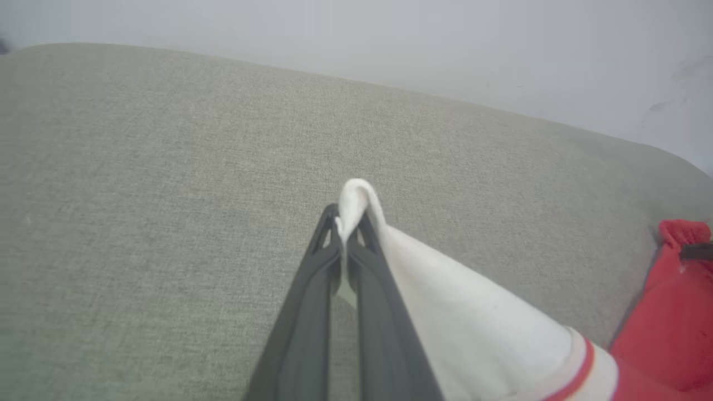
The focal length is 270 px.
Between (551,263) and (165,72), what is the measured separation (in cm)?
40.0

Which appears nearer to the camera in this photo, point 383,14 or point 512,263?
point 512,263

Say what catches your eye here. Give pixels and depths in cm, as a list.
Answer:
- pale wall [389,45]: 50.3 cm

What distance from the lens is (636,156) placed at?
0.383 meters

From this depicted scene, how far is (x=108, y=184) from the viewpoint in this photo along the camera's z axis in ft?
0.568

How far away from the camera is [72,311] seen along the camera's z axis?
12.3 centimetres

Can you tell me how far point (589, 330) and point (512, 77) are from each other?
0.522 metres

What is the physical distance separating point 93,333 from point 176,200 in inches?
3.20

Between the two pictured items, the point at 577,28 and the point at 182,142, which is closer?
the point at 182,142

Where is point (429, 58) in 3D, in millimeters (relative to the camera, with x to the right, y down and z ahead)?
(144, -254, 521)

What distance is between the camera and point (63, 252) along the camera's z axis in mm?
140

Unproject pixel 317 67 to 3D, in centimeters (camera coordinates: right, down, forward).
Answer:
(-7.3, -24.1, 53.2)

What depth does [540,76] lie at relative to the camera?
1.796 ft

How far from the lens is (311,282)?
67mm

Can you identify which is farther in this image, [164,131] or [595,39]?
[595,39]

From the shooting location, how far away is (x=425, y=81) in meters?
0.555

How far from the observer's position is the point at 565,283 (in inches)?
7.61

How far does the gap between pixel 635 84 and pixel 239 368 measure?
2.785 feet
